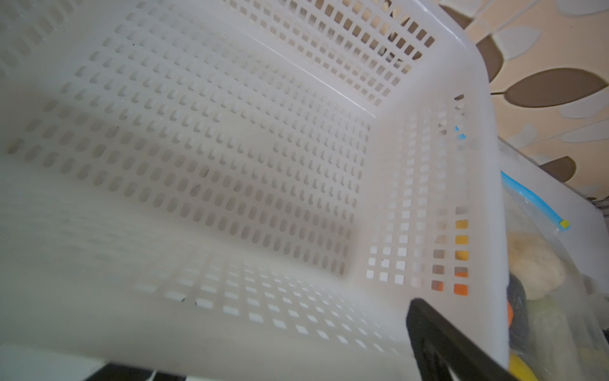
I want to know how far the blue zipper @ x=531, y=197 is from the camera. A rough figure will do.
32 centimeters

Give the end-effector-frame move to the white perforated basket @ x=230, y=165, all three parts. A rough figure will do.
left: 6 centimeters / up: 2 centimeters / forward: 11 centimeters

Is the blue zipper @ x=531, y=197 on the left or right of the gripper as seen in the photo?
right

